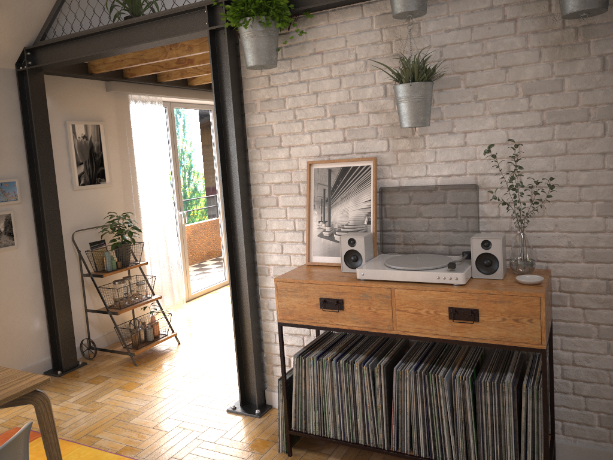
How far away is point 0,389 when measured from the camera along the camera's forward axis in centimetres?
207

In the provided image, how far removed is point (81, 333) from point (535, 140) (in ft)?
12.7

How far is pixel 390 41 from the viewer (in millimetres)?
2741

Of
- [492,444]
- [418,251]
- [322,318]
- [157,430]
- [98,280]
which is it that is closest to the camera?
[492,444]

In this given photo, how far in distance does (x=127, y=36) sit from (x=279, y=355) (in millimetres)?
2304

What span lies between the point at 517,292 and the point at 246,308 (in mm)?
1723

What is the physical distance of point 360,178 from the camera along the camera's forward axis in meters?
2.85

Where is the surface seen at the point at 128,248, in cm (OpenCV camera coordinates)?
(-151, 35, 450)

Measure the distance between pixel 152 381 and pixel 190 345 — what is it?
71 cm

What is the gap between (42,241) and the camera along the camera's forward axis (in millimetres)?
4162

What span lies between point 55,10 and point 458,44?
2.89 m

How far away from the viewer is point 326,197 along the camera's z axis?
2942 millimetres

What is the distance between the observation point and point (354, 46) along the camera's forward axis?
2836mm

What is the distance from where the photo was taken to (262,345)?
337 centimetres

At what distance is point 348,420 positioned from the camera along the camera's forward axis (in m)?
2.63

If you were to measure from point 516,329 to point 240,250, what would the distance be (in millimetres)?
1712

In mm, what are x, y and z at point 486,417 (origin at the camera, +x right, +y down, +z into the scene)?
(784, 913, 2305)

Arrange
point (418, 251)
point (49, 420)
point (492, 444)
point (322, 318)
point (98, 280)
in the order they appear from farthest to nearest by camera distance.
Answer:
point (98, 280)
point (418, 251)
point (322, 318)
point (492, 444)
point (49, 420)

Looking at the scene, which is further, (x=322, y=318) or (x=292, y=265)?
(x=292, y=265)

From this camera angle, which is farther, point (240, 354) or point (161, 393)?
point (161, 393)

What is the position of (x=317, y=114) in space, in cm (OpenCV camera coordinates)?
(6, -52, 298)

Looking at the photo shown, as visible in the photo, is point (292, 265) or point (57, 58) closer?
point (292, 265)

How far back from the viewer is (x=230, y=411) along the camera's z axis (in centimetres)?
333
